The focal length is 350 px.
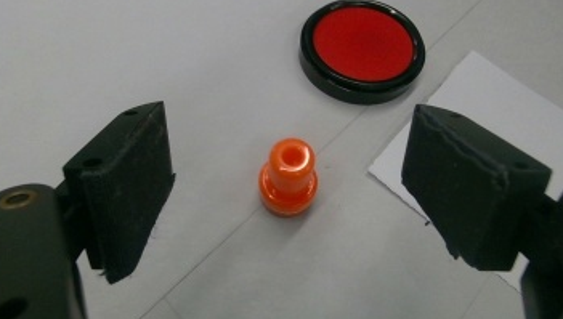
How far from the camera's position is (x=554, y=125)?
0.193m

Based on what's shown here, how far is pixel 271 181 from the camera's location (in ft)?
0.479

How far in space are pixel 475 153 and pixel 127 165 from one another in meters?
0.081

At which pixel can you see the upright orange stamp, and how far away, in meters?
(289, 178), 0.134 meters

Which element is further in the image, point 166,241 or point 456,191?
point 166,241

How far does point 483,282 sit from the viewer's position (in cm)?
15.3

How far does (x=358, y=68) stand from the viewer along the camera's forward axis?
7.32 inches

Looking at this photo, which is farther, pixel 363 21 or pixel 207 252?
pixel 363 21

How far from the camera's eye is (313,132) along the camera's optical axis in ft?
0.591

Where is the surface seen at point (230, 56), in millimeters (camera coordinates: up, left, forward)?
(59, 30, 199)

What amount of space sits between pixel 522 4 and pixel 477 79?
8.0 cm

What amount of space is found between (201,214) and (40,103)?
0.108 meters

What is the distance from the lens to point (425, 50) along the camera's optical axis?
0.211 m

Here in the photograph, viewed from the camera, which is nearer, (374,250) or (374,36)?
(374,250)

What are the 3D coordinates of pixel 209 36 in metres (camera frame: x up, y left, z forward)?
(0.074, 0.043, 0.205)

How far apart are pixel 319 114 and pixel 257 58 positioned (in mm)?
51

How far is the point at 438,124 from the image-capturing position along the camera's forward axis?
0.314 feet

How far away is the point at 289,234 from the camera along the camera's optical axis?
0.156 meters
